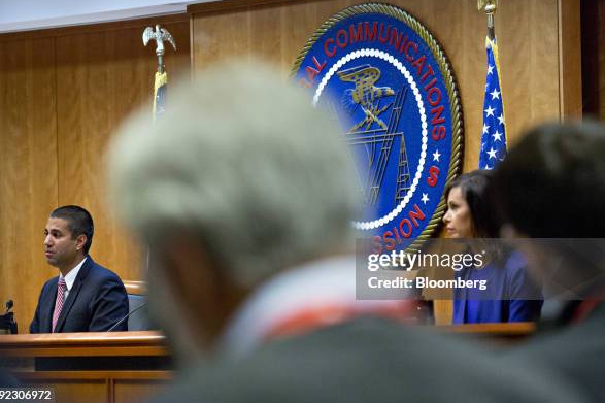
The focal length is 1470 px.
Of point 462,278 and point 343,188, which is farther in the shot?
point 462,278

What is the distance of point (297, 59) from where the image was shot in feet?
37.3

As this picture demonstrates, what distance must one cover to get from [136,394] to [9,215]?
30.1 ft

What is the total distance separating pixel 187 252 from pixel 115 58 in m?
12.3

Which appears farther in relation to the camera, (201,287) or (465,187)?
(465,187)

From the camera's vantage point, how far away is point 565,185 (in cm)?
254

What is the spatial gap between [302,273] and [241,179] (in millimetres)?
109

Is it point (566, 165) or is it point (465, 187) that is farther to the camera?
point (465, 187)

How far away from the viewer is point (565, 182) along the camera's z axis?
2540 mm

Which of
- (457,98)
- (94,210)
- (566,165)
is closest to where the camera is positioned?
(566,165)

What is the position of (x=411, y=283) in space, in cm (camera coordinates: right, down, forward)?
(49, 37, 659)

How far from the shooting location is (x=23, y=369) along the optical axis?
5644 mm

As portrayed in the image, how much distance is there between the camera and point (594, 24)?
9993 millimetres

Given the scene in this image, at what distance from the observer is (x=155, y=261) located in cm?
148

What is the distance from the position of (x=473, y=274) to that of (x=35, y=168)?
9127 millimetres

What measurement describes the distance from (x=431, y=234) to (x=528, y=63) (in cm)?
143

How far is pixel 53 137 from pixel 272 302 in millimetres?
12866

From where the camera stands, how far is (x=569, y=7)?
378 inches

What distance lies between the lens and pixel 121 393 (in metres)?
5.34

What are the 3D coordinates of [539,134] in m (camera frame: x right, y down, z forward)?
(0.42, -0.12, 2.62)

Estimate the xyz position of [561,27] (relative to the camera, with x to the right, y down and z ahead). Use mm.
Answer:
(1685, -1135, 9559)

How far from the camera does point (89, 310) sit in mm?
7322

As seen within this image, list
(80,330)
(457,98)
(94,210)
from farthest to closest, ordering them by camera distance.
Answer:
(94,210), (457,98), (80,330)
